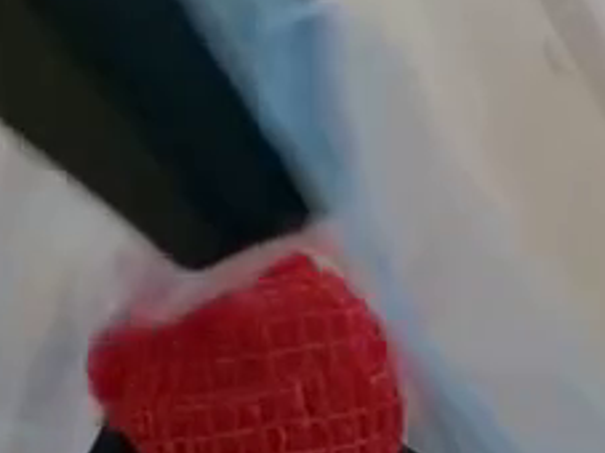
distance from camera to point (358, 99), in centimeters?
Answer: 25.5cm
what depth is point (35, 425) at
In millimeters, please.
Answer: 181mm
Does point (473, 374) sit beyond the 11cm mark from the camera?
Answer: Yep
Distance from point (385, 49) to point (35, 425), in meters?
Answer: 0.153m
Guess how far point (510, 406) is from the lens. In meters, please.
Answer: 0.207m
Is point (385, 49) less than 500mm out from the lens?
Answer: Yep
